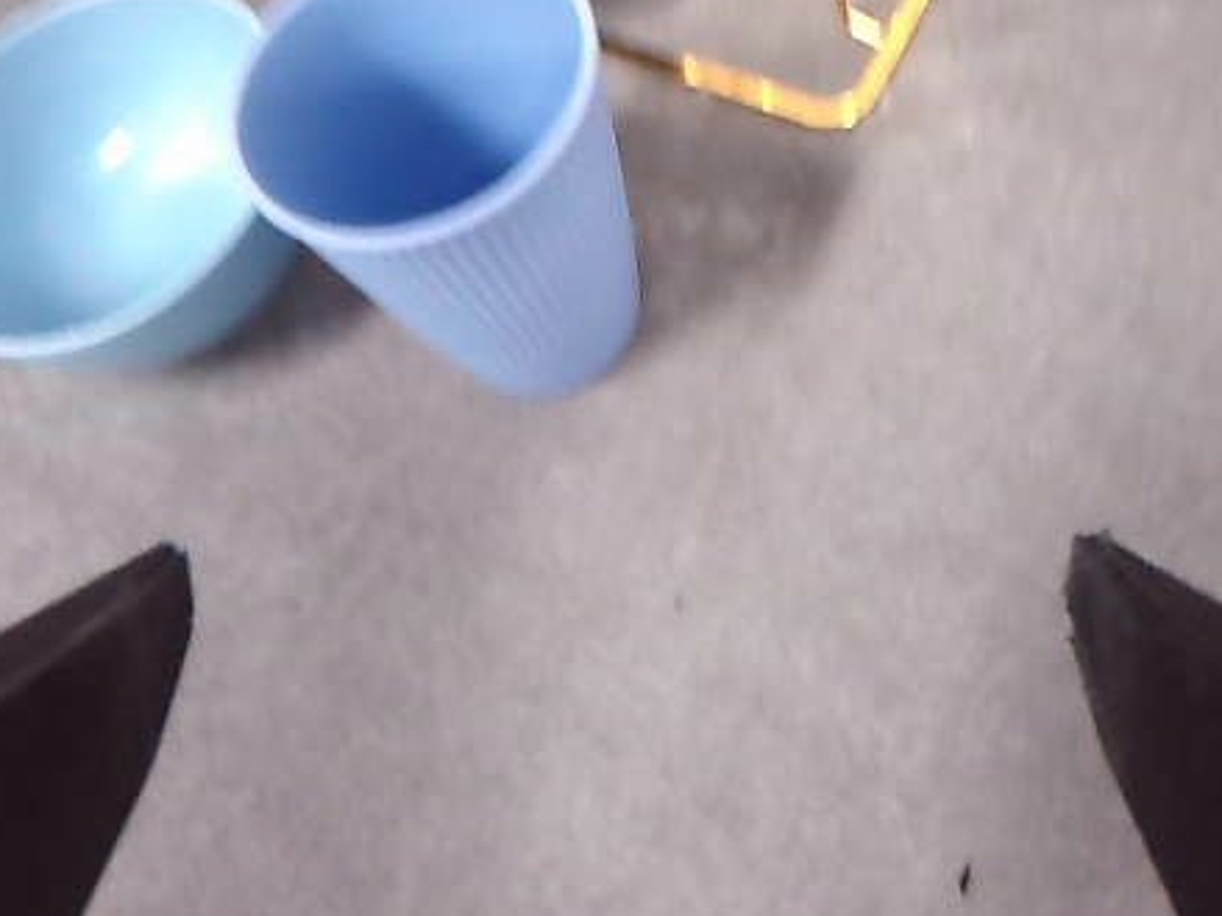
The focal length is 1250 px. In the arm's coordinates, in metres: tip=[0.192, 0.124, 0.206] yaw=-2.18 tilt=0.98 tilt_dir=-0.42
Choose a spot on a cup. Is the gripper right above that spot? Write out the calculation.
Cup: pixel (455, 148)
Going straight down, the gripper lands at: (849, 876)
Error right in the image: about -0.084 m
Error up in the image: about 0.172 m
Image right, in the arm's axes = (cos(yaw), sin(yaw)) = (cos(-2.18), sin(-2.18)) = (-0.572, -0.820)
Image up, in the arm's axes = (-sin(yaw), cos(yaw)) = (0.820, -0.572)
Move = error right * image right + error up * image up = -0.084 * (-0.572, -0.820) + 0.172 * (0.820, -0.572) = (0.189, -0.030) m
New position = tip + move = (0.192, 0.124) + (0.189, -0.030) = (0.381, 0.094) m
Distance to move = sqrt(0.189^2 + (-0.030)^2) = 0.191 m
Lined up (within 0.02 m)? 0.191 >= 0.02, so no
